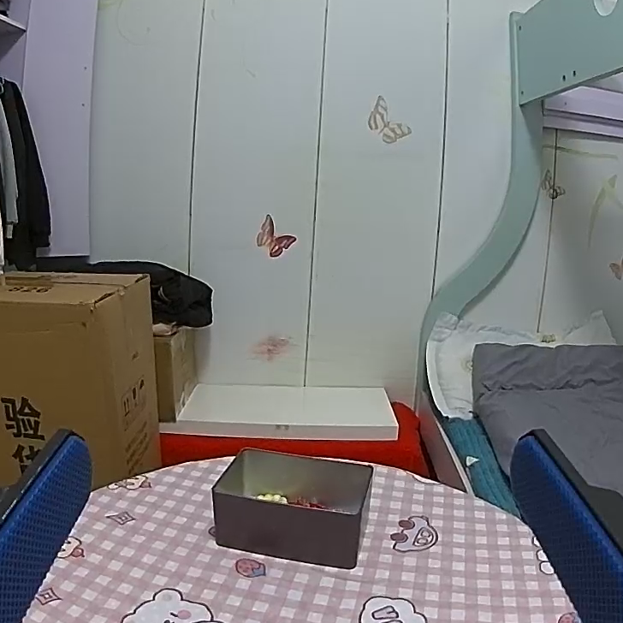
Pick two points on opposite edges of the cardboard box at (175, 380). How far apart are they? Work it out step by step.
Actual size ≈ 24.9 cm
Edges: (174, 331), (177, 418)
Size in the image = sqrt((177 - 174)^2 + (418 - 331)^2) = 87 px
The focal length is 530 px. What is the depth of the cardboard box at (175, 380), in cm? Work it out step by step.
Distance from the camera = focal length * actual size / size in the image = 530 * 24.9 / 87 = 151.7 cm
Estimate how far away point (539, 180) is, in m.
1.571
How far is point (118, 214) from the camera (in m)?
1.652
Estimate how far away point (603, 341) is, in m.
1.606
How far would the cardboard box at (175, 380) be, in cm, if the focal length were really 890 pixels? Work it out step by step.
Distance from the camera = focal length * actual size / size in the image = 890 * 24.9 / 87 = 254.7 cm
